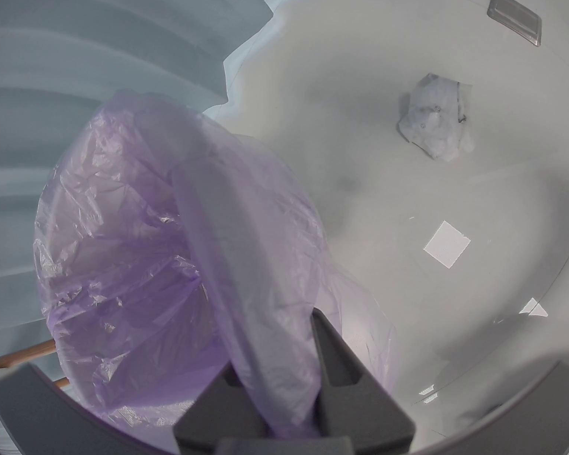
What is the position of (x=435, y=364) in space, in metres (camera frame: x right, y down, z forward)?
(0.279, 0.267, 0.252)

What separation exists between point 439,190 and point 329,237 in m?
0.196

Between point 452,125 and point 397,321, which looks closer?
point 452,125

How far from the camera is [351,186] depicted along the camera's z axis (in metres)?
0.300

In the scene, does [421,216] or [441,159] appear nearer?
[441,159]

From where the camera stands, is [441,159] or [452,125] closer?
[452,125]

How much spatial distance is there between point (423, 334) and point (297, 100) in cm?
49.6

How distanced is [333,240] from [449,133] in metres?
0.242

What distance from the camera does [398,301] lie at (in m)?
0.284

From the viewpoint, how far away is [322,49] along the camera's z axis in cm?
27.6

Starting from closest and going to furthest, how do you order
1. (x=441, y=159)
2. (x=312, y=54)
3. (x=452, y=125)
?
(x=452, y=125), (x=441, y=159), (x=312, y=54)

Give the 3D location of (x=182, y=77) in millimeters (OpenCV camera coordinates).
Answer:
(-197, -275, 273)

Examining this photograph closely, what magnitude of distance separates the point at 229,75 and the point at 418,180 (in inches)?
19.51

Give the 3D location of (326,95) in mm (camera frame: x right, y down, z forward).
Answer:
(73, -238, 293)

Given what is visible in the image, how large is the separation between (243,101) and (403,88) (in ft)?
1.124

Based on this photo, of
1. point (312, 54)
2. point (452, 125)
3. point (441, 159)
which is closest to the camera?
point (452, 125)

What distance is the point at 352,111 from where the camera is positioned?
0.276 m

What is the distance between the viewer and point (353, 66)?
0.257 m

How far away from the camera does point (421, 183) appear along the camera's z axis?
0.793 feet

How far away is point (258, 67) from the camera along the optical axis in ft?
1.170

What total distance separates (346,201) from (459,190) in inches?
7.18

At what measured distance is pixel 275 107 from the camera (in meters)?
0.350

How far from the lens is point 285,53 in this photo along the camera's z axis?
317 millimetres
